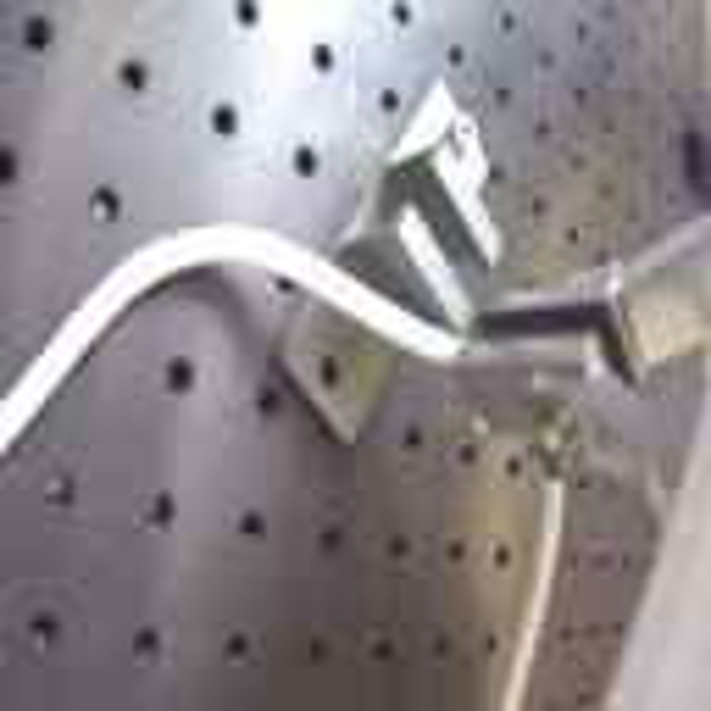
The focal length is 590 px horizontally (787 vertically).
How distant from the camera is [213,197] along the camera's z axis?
136 mm

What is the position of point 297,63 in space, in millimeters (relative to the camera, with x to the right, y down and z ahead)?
(-17, -60, 150)

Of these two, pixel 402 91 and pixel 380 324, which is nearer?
pixel 380 324

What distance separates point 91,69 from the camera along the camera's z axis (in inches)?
4.62

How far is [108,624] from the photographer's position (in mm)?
121

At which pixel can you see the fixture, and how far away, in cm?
(419, 236), 13.6 cm

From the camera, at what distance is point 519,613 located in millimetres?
207

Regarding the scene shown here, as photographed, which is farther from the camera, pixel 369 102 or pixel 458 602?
pixel 458 602

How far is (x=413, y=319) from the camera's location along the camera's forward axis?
144 mm

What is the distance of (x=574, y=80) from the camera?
0.230 m

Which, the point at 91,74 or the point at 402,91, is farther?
the point at 402,91

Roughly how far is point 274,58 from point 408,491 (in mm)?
101

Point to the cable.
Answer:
(197, 247)

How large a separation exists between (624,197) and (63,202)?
9.35 inches

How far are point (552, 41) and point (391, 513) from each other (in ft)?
0.522

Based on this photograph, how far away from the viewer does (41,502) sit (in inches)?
4.43

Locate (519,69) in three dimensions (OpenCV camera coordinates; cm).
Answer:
(6.0, -8.3, 20.6)

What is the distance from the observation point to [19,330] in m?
0.110

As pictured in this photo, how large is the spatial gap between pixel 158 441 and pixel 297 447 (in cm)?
3.7
